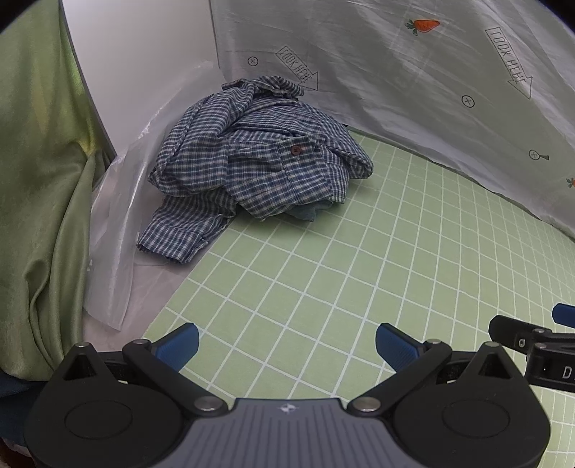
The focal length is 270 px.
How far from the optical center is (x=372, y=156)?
1.620 feet

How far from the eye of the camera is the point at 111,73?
31.9 cm

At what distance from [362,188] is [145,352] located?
418 millimetres

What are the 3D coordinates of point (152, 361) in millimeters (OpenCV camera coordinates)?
(-43, 33, 74)

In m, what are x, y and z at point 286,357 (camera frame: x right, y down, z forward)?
(-0.001, 0.100, 0.261)

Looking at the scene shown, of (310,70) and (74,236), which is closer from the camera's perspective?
(74,236)

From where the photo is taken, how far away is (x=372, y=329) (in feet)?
0.913

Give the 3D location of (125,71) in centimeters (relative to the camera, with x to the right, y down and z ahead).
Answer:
(-31.0, -36.1, 34.5)

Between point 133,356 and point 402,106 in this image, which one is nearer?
point 133,356

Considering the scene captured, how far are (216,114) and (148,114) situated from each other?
0.241m

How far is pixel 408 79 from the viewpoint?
0.412 metres

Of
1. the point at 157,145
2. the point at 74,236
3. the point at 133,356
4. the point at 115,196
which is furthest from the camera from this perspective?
the point at 157,145

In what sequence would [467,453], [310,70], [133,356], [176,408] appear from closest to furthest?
[467,453], [176,408], [133,356], [310,70]

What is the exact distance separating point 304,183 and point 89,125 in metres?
0.427

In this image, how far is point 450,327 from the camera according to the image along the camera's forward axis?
0.898 ft

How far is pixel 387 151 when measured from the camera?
0.510 m

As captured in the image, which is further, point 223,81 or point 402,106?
point 223,81

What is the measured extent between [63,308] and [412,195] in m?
0.546

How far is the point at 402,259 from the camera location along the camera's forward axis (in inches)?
13.24

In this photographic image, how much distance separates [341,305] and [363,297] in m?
0.029

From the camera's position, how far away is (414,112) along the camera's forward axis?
0.463 m

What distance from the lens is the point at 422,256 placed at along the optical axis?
0.339 meters

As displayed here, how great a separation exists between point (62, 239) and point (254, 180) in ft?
0.878
